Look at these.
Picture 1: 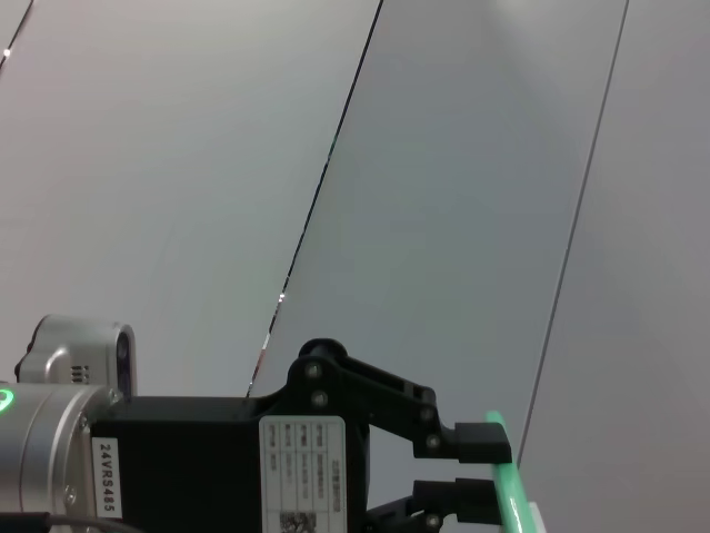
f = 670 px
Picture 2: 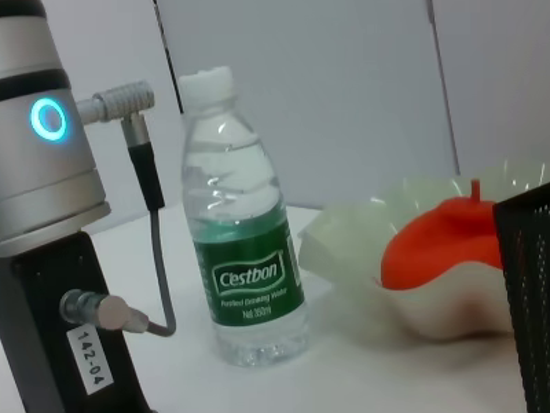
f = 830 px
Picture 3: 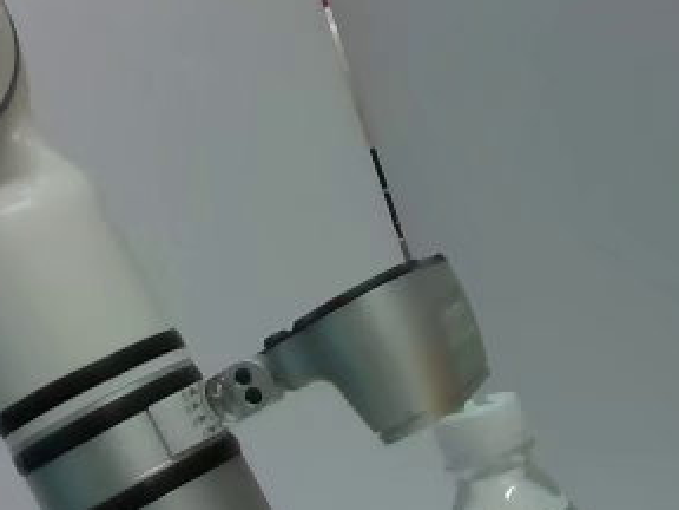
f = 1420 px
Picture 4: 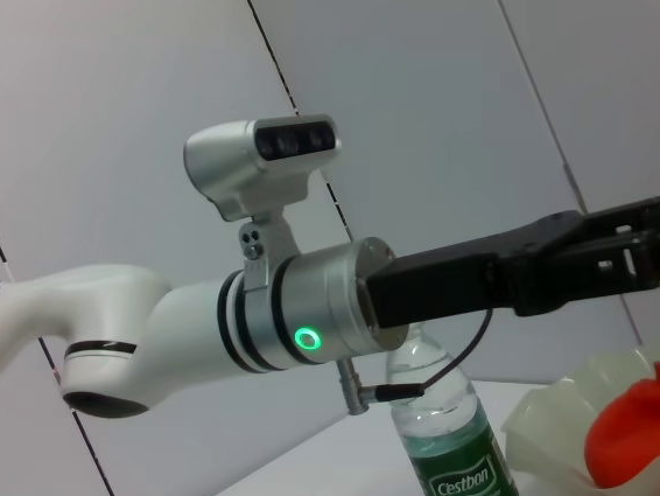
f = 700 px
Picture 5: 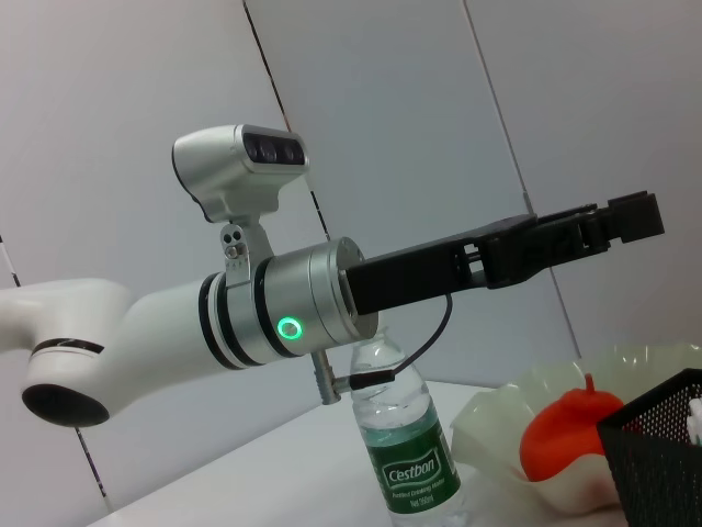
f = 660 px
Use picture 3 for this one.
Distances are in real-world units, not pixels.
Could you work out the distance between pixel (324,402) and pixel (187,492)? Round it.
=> A straight line from pixel (324,402) to pixel (187,492) would be 0.56 m long.
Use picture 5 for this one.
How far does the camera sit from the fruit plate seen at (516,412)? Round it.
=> The estimated depth of the fruit plate seen at (516,412) from the camera is 0.59 m.
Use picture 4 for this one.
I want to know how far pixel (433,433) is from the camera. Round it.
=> The camera depth at pixel (433,433) is 0.46 m.
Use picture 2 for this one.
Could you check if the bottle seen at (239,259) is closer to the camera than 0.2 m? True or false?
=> false
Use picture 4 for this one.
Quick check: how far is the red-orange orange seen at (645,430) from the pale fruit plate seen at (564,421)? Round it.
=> Between the red-orange orange seen at (645,430) and the pale fruit plate seen at (564,421), the distance is 0.11 m.
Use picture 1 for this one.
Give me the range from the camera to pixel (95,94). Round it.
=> Relative to the camera, pixel (95,94) sits at a depth of 0.75 m.
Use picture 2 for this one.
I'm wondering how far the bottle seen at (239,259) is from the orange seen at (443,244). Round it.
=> In the real scene, the orange seen at (443,244) and the bottle seen at (239,259) are separated by 0.12 m, point to point.
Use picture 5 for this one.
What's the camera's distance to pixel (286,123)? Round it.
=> Measured from the camera, pixel (286,123) is 0.97 m away.
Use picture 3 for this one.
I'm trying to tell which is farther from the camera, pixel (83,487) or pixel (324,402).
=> Ranking pixel (83,487) and pixel (324,402) by depth, the farther comes out as pixel (324,402).
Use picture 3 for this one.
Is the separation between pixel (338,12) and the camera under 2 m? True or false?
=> true
